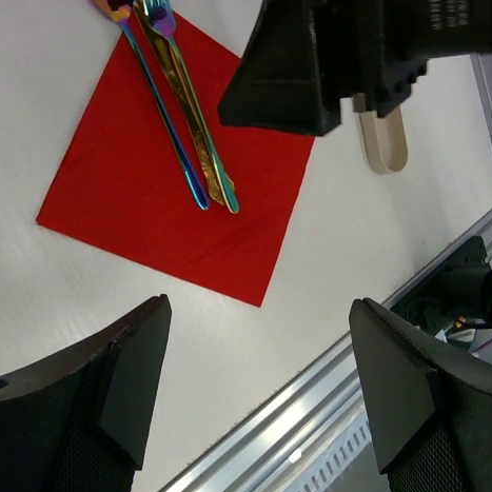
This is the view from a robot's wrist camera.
Question: To centre the fork at (156, 20) in the shot, which way should the camera pan, right or left?
Answer: Left

Question: If you kept only the pixel columns with index above width / 2, would the fork at (156, 20) still be visible?
Answer: No

